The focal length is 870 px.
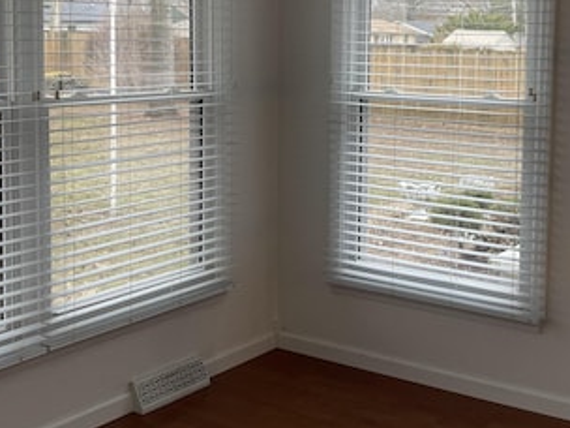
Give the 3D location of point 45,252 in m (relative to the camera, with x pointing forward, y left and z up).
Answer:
(3.09, 0.81, -0.12)

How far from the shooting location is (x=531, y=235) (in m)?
3.33

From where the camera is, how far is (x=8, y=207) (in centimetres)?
299

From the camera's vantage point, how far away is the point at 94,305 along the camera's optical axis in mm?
3306

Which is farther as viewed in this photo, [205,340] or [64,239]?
[205,340]

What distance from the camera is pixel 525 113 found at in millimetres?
3269

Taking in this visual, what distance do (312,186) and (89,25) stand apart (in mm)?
1285

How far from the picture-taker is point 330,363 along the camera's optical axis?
3.99m

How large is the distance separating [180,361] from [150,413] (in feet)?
0.89

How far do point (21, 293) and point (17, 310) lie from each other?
73 millimetres

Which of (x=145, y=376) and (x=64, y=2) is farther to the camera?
(x=145, y=376)

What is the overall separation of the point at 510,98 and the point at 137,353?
175 cm

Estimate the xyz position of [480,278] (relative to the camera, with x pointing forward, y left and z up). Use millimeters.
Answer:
(3495, -788, -260)

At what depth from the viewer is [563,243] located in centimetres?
328

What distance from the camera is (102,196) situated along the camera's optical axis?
327 centimetres

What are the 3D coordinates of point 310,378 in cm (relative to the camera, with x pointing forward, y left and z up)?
(383, -11, -70)

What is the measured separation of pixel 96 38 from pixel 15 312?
3.21 ft

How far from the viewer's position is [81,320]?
3.24 meters

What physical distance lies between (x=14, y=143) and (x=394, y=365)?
6.03 feet

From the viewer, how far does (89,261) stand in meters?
3.25

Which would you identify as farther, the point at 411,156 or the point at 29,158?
the point at 411,156
